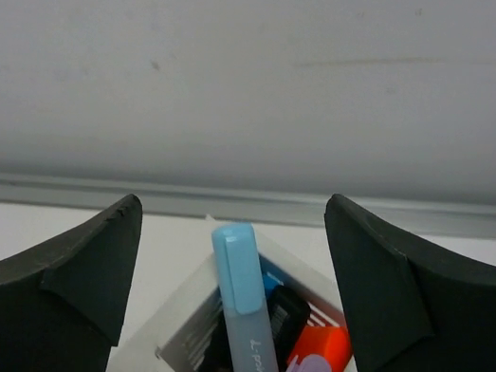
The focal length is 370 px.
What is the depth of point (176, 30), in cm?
32.8
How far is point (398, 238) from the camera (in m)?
0.10
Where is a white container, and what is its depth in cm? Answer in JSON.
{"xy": [170, 344], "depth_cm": 18.4}
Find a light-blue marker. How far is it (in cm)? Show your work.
Location: (235, 248)
Edge pixels: (223, 303), (265, 296)
Apparent size = sqrt((265 - 223)^2 + (303 - 296)^2) = 43 px
Physical size ≈ 2.2 cm
Depth = focal length * physical size / apparent size = 370 * 2.2 / 43 = 18.9 cm
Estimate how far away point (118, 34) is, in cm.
33.9
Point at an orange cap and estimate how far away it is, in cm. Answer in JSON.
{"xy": [325, 341], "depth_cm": 18.8}
